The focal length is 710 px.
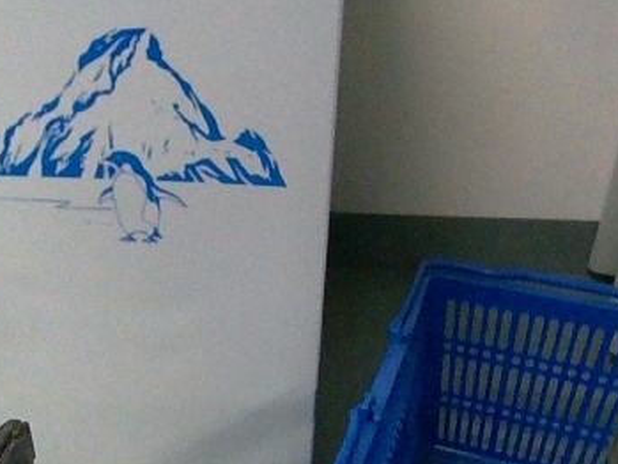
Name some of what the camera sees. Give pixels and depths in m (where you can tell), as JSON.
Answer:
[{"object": "blue basket", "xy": [525, 371], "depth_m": 0.781}, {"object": "dark strip", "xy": [471, 232]}]

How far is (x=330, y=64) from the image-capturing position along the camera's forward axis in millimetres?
548

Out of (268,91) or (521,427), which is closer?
(268,91)

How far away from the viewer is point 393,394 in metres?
0.632

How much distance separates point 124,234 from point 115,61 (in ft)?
0.494

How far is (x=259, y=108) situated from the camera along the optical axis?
22.23 inches

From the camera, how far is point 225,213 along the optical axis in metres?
0.604

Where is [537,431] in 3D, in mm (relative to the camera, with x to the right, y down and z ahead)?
(260, 228, 805)

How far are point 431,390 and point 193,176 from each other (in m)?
0.387

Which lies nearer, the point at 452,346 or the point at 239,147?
the point at 239,147

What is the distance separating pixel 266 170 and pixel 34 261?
0.754 ft

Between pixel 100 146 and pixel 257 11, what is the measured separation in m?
0.167

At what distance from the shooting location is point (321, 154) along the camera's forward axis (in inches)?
22.73

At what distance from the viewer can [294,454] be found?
732mm

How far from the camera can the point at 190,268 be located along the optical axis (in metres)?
0.628

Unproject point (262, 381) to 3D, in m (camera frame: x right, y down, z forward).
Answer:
(-0.046, 0.148, 0.688)

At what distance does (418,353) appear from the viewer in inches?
29.25

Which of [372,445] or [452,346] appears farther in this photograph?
[452,346]
